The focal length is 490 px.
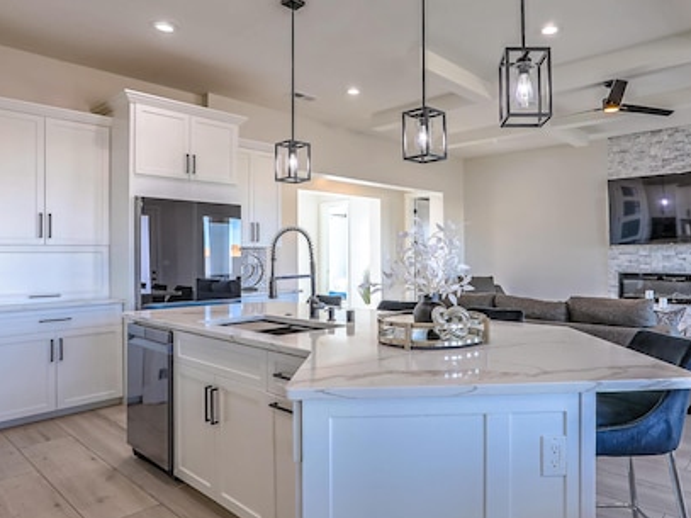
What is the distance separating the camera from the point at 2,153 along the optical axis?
4088 millimetres

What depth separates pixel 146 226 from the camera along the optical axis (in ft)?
14.0

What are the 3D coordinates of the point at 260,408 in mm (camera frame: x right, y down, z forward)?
(-333, 615, 2121)

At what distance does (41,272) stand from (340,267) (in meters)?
5.35

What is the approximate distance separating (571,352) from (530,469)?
48 cm

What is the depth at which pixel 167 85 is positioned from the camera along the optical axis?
5184 millimetres

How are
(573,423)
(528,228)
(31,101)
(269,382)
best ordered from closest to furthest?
1. (573,423)
2. (269,382)
3. (31,101)
4. (528,228)

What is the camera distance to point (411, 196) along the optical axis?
29.7 ft

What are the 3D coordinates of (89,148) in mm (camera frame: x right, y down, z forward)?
(-2081, -922, 4459)

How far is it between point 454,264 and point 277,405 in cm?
89

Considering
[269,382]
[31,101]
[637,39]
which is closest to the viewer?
[269,382]

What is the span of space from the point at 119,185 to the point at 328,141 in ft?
8.90

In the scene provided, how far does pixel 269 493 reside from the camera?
6.87 ft

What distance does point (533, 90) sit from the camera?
1955 millimetres

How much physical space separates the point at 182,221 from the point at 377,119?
2.80m

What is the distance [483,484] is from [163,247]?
3.60 m

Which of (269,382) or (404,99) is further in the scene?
(404,99)

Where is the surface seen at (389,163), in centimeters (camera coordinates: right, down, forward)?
(67, -137, 704)

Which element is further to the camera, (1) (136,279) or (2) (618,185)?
(2) (618,185)

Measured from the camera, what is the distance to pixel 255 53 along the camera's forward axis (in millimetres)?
4305

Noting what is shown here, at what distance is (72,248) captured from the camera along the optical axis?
175 inches

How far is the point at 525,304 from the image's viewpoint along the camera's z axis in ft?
12.3
